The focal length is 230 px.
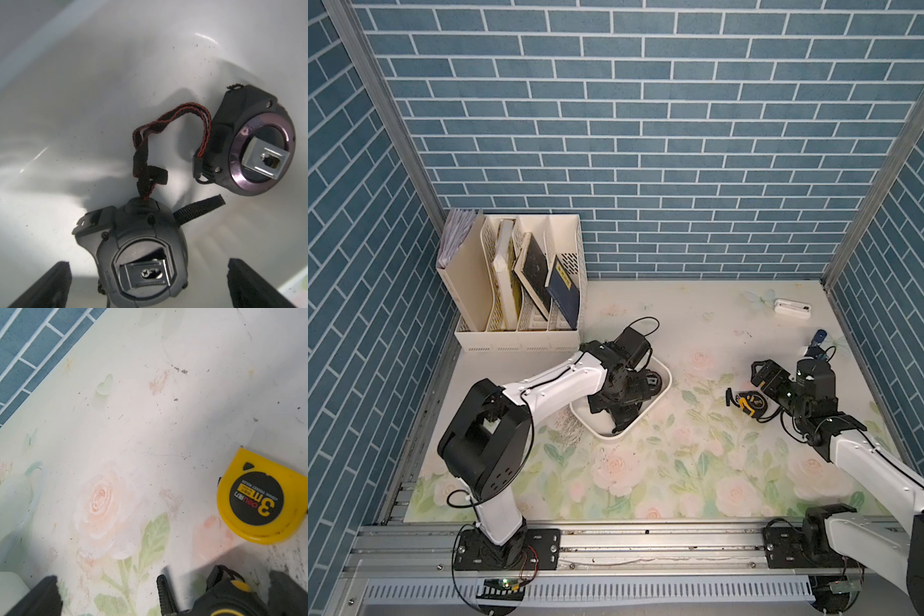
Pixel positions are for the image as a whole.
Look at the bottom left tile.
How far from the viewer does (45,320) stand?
418 millimetres

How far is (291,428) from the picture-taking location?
0.182m

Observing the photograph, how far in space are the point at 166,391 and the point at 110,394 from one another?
0.100 m

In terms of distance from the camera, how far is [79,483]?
1.057 ft

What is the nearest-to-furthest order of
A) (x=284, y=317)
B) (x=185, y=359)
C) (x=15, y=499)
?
(x=284, y=317), (x=185, y=359), (x=15, y=499)

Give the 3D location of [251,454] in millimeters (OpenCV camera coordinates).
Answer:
(72, -5, 172)

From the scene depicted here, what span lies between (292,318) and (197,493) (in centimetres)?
17.1

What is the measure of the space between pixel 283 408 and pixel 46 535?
1.070 ft

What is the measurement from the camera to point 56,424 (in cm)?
40.1

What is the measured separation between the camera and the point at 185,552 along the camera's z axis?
0.210m

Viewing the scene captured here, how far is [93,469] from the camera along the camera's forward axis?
31.2 centimetres

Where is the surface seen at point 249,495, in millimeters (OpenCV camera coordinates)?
(67, 22, 164)

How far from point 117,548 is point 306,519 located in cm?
17.9

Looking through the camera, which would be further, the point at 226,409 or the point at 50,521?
the point at 50,521

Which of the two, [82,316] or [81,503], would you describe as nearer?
[81,503]

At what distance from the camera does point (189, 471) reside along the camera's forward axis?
227 millimetres

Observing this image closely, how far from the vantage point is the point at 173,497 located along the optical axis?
230 mm
